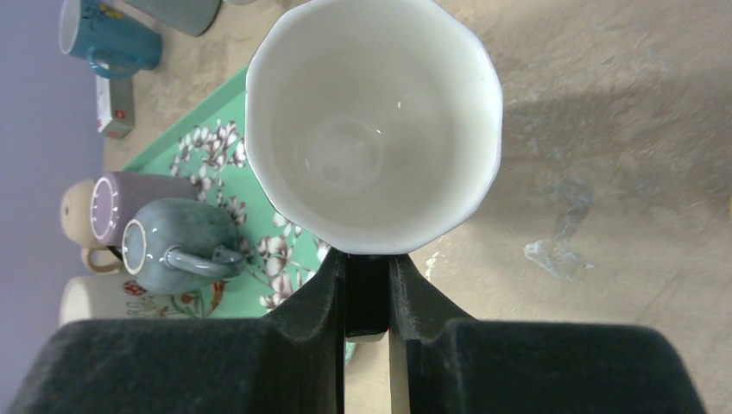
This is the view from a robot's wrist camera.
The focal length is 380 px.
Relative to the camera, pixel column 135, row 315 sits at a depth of 14.9 inches.
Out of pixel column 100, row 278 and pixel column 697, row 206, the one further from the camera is pixel column 100, row 278.
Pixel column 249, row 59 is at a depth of 16.3 inches.
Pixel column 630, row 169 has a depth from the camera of 7.8 inches.
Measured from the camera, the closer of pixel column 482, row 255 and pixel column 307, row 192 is pixel column 307, row 192.
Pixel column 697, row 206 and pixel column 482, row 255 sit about 4.4 inches from each other.
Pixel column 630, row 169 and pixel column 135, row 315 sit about 17.3 inches from each other.
